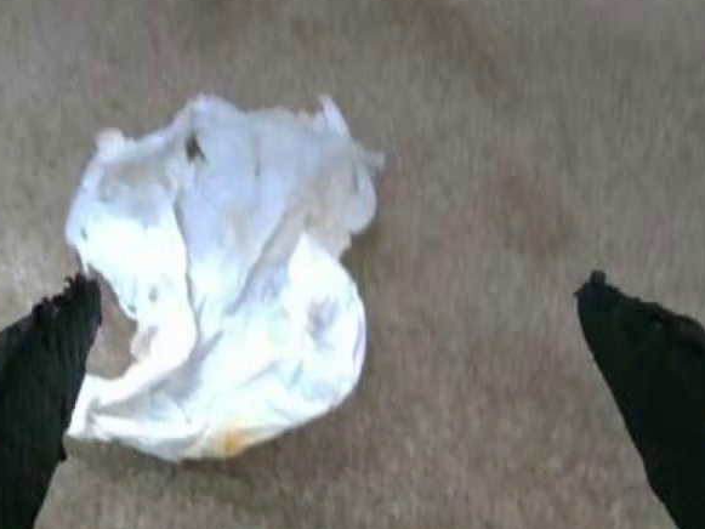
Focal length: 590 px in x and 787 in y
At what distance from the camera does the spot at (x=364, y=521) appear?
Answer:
15.3 cm
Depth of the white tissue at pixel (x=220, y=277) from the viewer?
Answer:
15.6 cm
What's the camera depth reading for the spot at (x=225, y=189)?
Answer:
16.7 cm
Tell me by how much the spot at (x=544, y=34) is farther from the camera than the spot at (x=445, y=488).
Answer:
8.9 cm
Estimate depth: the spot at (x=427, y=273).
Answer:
19.1 cm
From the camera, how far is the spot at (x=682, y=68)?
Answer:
24.0 cm
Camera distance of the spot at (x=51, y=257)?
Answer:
18.7 cm
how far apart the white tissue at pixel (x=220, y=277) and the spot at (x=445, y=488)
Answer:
7.3 cm
